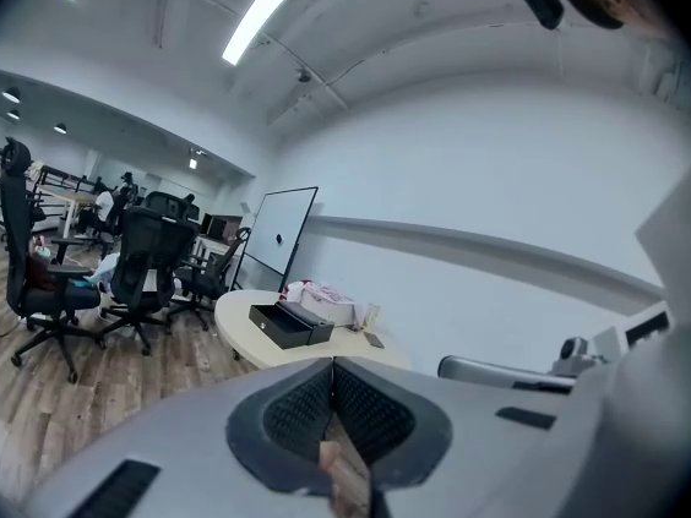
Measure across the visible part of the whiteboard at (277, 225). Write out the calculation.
Real size ≈ 87.1 cm
Edge pixels: (263, 263), (291, 190)
Size in the image = √((291 - 263)² + (263 - 190)²) = 78 px
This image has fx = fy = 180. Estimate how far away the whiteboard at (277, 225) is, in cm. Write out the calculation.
Depth = focal length · real size / size in the image = 180 · 87.1 / 78 = 201.0 cm
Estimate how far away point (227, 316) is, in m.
0.625
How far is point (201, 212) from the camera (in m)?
4.196
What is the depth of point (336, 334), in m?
0.860
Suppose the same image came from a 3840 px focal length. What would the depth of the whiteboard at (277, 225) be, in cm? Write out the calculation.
Depth = focal length · real size / size in the image = 3840 · 87.1 / 78 = 4288.0 cm
